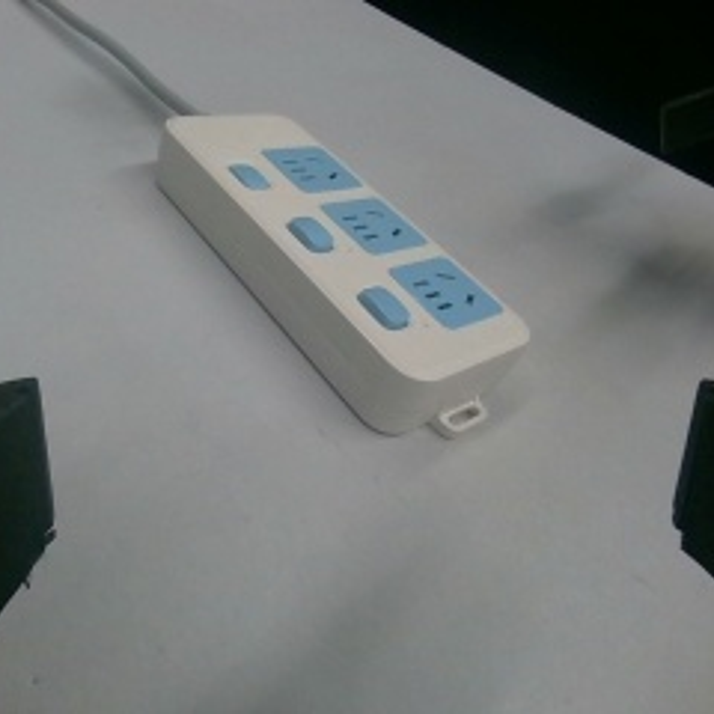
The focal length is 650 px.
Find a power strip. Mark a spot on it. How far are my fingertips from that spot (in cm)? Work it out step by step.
Where the fingertips would meet: pixel (358, 400), depth ~ 11.4 cm
Power strip: pixel (412, 337), depth ~ 21.0 cm
Forward = object depth - fingertip depth = 21.0 - 11.4 = 9.6 cm
Right of the fingertips ~ 2.6 cm
Down from the fingertips ~ -1.4 cm
Distance = sqrt(forward**2 + right**2 + down**2) = sqrt(9.6**2 + 2.6**2 + (-1.4)**2) = 10.0 cm
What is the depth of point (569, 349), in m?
0.288
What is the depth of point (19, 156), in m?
0.273
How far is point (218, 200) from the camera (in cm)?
25.0
